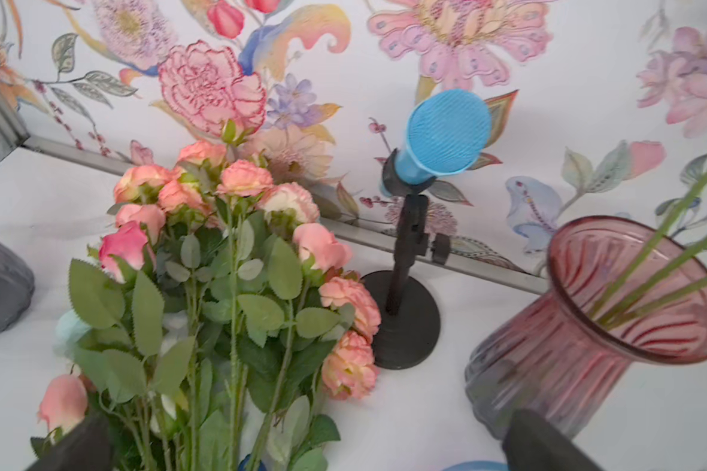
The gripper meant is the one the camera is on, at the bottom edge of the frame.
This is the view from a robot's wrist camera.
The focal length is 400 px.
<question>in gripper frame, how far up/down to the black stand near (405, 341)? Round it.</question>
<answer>9 in down</answer>
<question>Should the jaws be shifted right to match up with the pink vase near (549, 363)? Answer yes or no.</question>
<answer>yes</answer>
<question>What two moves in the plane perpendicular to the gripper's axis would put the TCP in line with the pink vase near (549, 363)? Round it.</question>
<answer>7 in right, then 6 in down</answer>
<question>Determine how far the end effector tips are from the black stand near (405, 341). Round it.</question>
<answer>approximately 14 in</answer>
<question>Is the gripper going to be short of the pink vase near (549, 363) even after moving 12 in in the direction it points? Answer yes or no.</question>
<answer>no</answer>
